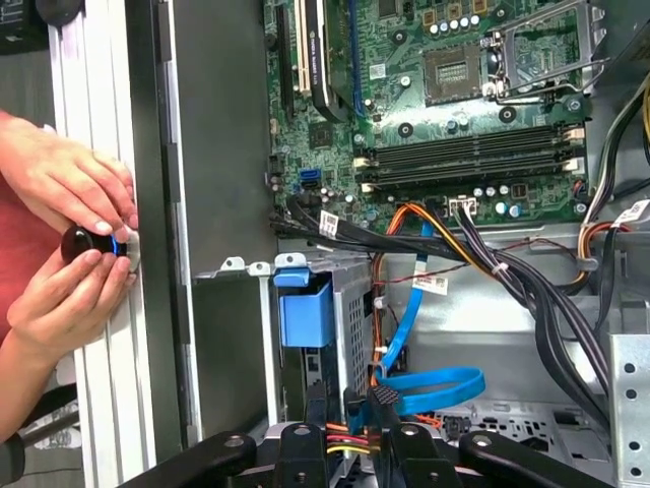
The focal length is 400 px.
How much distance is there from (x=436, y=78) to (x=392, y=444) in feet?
0.935

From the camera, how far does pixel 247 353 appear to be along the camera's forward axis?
30.8 centimetres

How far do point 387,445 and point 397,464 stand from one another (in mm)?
14

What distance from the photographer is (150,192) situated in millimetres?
216

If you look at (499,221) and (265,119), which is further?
(265,119)

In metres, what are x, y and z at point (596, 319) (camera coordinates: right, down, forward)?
(0.155, 0.040, 0.226)

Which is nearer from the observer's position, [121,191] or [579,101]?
[579,101]

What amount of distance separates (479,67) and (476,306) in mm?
185

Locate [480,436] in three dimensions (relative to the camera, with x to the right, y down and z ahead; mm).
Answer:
(43, 51, 109)

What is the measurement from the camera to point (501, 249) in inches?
12.17

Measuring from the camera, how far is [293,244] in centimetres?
37.1

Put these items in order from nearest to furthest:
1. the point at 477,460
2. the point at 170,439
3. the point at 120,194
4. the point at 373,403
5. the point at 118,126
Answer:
the point at 477,460 → the point at 373,403 → the point at 170,439 → the point at 120,194 → the point at 118,126

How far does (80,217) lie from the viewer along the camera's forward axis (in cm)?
38.8

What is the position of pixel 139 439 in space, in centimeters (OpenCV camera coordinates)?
(-20.7, 21.6, 45.2)

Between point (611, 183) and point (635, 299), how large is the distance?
10.0cm

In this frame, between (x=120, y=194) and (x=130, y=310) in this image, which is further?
(x=130, y=310)

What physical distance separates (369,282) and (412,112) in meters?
0.146

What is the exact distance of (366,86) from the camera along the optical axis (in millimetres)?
334

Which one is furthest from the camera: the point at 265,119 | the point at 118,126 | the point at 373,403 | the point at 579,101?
the point at 118,126

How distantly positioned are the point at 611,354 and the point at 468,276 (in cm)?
17.3

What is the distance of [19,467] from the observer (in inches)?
24.32

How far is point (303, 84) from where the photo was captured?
0.338 meters

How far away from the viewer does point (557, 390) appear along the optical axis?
30.7 centimetres
